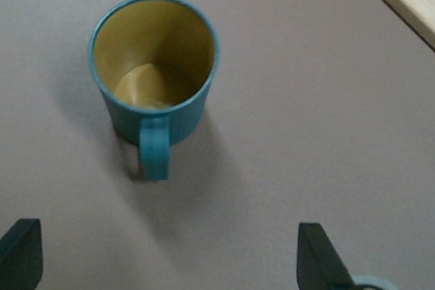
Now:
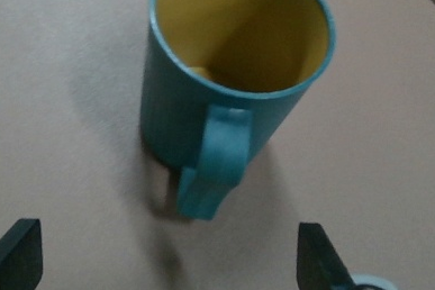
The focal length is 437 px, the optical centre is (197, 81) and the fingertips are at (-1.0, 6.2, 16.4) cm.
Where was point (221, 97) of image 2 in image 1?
[145, 115]
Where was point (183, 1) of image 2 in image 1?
[118, 33]
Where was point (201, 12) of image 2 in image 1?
[134, 34]
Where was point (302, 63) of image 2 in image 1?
[208, 63]
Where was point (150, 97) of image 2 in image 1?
[107, 108]
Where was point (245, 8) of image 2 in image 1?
[164, 26]
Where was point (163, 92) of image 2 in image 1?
[113, 109]
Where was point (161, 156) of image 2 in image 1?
[129, 139]
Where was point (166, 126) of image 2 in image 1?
[124, 124]
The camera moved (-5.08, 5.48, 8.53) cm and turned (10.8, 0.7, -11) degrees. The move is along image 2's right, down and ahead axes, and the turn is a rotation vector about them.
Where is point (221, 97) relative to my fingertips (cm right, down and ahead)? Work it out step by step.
In image 1: (145, 115)
Lens distortion: small
Without the rotation = (145, 115) rotated by (-10.8, -0.7, 11) degrees = (124, 188)
Parallax in x = 124 - 221 = -97 px
Pixels from centre = 124 - 197 = -73 px
Depth = (focal length * move right - pixels from centre * move ahead) / parallax = (437 * (-5.08) - (-73) * 8.53) / (-97) = (-2219.96 - (-622.69)) / (-97) = -1597.27 / (-97) = 16.5 cm
Right of the camera = (x - centre x) * depth / focal length = (221 - 197) * 16.5 / 437 = 0.9 cm
Down from the camera = (y - centre y) * depth / focal length = (97 - 81) * 16.5 / 437 = 0.6 cm
From the fingertips = (right, down, depth) - fingertips = (0.9, 0.6, 16.5) - (-1.0, 6.2, 16.4) = (1.9, -5.6, 0.1) cm
Would closing now pinch that exact spot? no
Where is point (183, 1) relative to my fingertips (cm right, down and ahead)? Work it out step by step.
In image 1: (118, 33)
Lens distortion: small
Without the rotation = (118, 33) rotated by (-10.8, -0.7, 11) degrees = (116, 100)
Parallax in y = 100 - 1 = 99 px
Pixels from centre = 100 - 81 = 19 px
Depth = (focal length * move down - pixels from centre * move ahead) / parallax = (437 * 5.48 - 19 * 8.53) / 99 = (2394.76 - 162.07) / 99 = 2232.69 / 99 = 22.6 cm
Right of the camera = (x - centre x) * depth / focal length = (183 - 197) * 22.6 / 437 = -0.7 cm
Down from the camera = (y - centre y) * depth / focal length = (1 - 81) * 22.6 / 437 = -4.1 cm
From the fingertips = (right, down, depth) - fingertips = (-0.7, -4.1, 22.6) - (-1.0, 6.2, 16.4) = (0.3, -10.3, 6.2) cm
Would closing now pinch that exact spot? no
